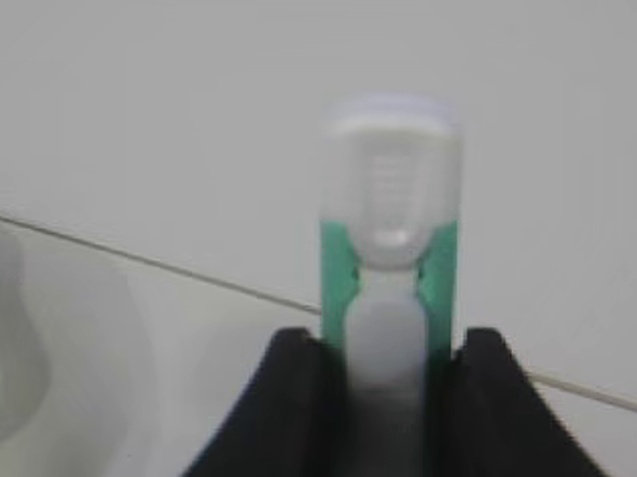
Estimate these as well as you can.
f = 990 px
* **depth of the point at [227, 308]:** 39 cm.
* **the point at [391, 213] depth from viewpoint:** 11 cm.
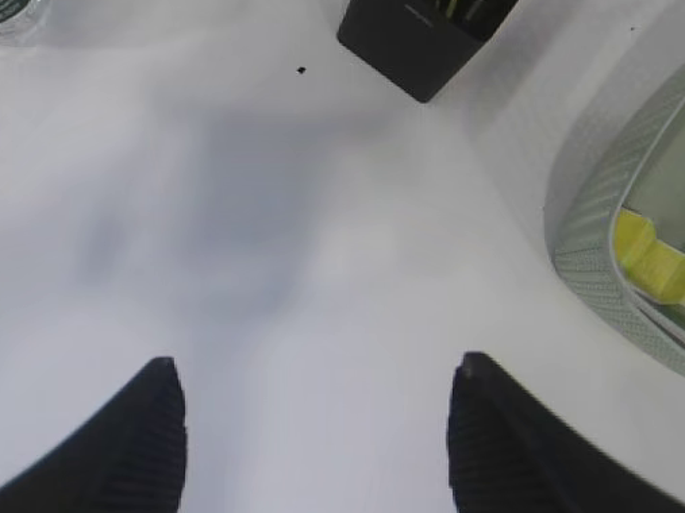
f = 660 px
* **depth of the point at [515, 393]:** 10 cm.
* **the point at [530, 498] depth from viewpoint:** 8 cm.
